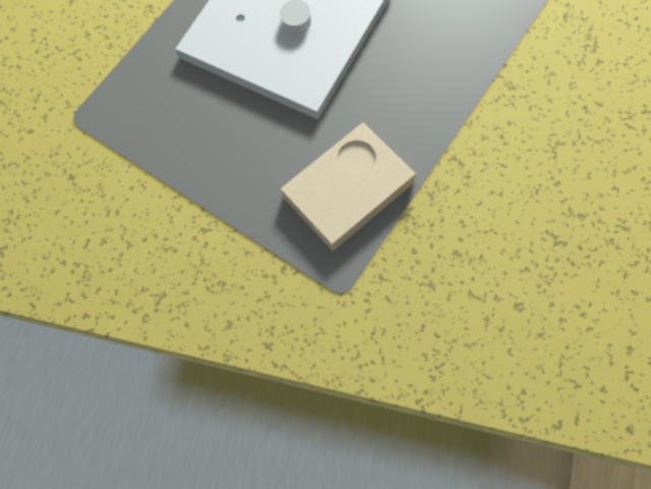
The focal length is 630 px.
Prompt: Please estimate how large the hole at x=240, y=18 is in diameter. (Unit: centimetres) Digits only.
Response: 0.9

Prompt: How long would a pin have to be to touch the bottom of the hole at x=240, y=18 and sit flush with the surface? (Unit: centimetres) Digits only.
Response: 0.3

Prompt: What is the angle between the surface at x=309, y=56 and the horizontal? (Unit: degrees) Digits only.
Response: 0

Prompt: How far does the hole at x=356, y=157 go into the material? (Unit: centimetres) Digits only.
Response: 0.3

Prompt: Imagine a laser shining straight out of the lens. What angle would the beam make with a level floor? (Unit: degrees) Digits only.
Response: 71

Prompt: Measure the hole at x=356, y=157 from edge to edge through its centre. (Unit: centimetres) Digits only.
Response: 3.3

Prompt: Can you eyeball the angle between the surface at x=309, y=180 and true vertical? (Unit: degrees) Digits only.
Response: 90

